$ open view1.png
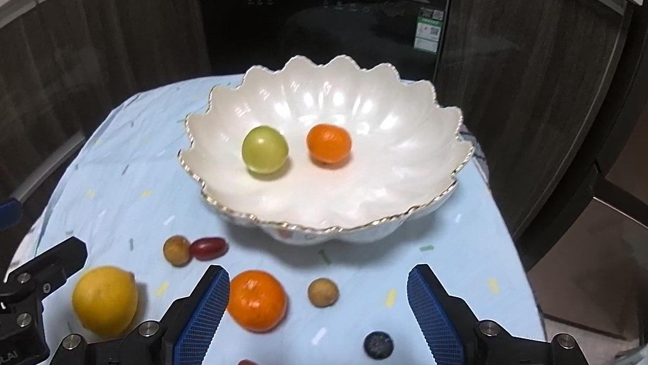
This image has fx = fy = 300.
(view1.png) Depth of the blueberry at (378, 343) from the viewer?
That's 18.3 cm.

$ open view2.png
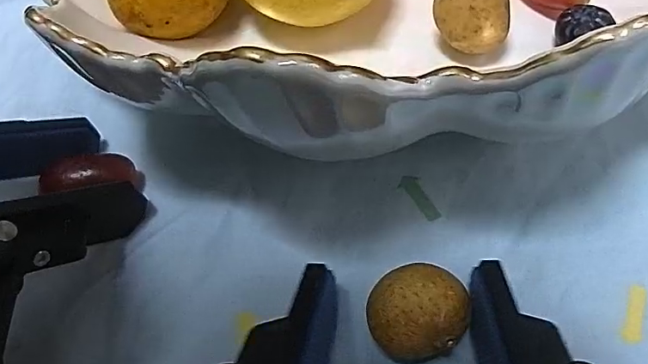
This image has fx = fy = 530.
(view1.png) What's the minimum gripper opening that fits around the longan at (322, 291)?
Just about 2.3 cm.

